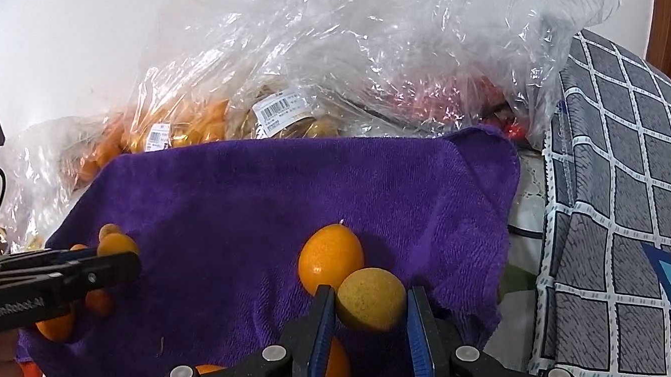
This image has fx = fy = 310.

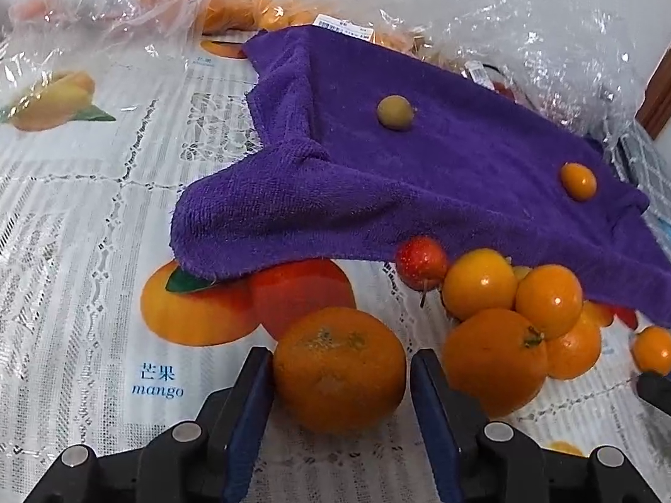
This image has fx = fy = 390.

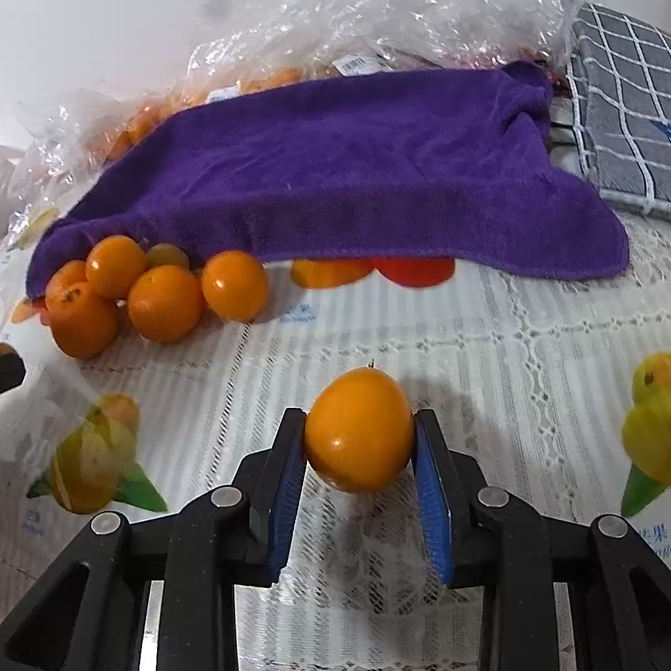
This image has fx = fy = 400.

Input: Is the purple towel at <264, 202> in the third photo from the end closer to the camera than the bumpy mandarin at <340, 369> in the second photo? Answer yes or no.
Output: No
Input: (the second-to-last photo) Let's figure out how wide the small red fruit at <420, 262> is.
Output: 1 in
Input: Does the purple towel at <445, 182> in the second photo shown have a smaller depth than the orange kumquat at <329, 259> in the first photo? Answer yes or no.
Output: No
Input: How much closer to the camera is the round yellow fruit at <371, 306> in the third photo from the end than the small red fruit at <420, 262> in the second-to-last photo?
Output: 2 in
